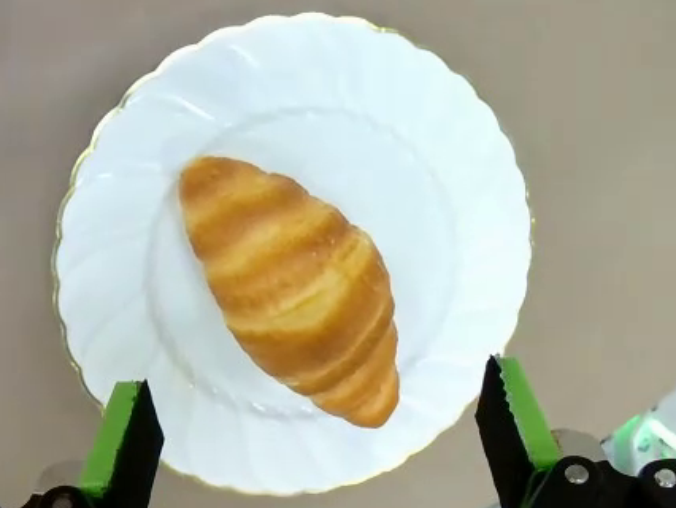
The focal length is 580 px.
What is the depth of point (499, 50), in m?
0.26
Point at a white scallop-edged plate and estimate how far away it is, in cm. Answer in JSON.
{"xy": [322, 100], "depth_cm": 23.9}
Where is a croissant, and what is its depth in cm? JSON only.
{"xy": [297, 280], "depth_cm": 21.8}
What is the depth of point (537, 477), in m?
0.10
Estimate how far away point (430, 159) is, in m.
0.26
